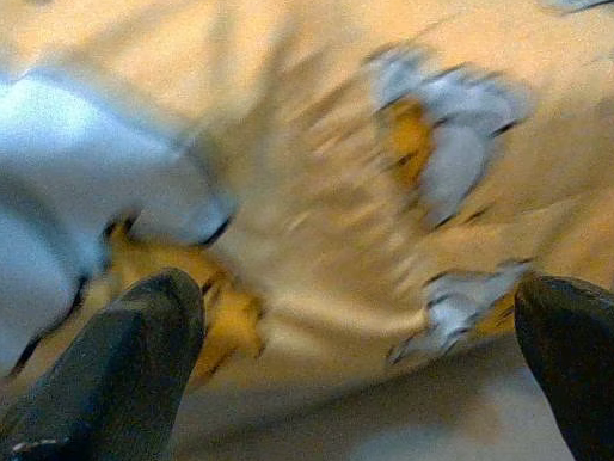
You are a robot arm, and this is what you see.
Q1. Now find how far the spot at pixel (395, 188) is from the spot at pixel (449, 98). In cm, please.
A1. 9.1 cm.

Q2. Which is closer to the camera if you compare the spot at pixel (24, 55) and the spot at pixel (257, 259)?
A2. The spot at pixel (24, 55).

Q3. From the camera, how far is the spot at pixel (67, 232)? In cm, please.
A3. 34.0 cm.

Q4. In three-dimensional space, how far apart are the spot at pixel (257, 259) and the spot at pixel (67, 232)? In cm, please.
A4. 14.0 cm.

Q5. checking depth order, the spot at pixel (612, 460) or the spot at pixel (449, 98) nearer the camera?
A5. The spot at pixel (612, 460).

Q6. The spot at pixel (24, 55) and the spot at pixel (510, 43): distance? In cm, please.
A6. 39.9 cm.

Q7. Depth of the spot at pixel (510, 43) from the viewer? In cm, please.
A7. 45.5 cm.

